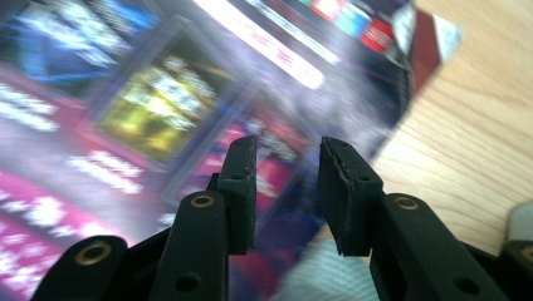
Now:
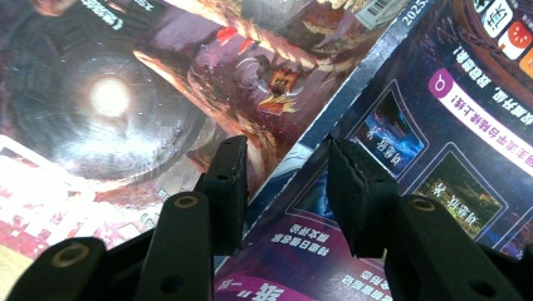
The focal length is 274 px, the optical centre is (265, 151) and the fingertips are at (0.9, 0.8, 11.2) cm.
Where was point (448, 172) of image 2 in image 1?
[182, 46]
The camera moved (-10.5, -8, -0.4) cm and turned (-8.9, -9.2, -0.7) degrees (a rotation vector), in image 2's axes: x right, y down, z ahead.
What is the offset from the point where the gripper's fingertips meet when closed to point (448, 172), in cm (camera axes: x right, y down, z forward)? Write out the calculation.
In image 1: (182, 46)
Lens distortion: small
With the camera's turn undone = (182, 46) rotated by (8.9, 9.2, 0.7) degrees = (225, -2)
Parallax in x = 225 - 448 = -223 px
Pixels from centre = 225 - 265 = -40 px
Depth = (focal length * move right - pixels from centre * move ahead) / parallax = (274 * (-10.5) - (-40) * (-0.4)) / (-223) = (-2877 - 16) / (-223) = -2893 / (-223) = 13.0 cm
Right of the camera = (x - centre x) * depth / focal length = (448 - 265) * 13.0 / 274 = 8.7 cm
Down from the camera = (y - centre y) * depth / focal length = (172 - 151) * 13.0 / 274 = 1.0 cm
From the fingertips = (right, down, depth) - fingertips = (8.7, 1.0, 13.0) - (0.9, 0.8, 11.2) = (7.8, 0.2, 1.8) cm
Would the fingertips close on that exact spot? no
